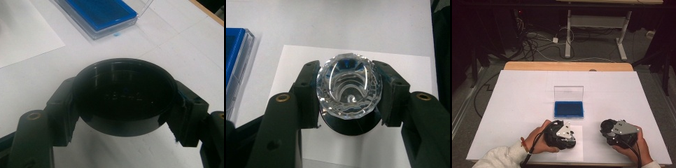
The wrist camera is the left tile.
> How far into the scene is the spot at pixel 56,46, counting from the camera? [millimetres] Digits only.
167
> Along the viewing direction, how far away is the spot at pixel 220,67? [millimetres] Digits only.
249
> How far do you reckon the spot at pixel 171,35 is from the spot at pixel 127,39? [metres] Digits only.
0.090
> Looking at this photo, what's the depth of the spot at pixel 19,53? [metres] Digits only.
0.148
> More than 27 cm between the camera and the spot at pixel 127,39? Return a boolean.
False
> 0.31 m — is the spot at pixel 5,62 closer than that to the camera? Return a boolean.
True
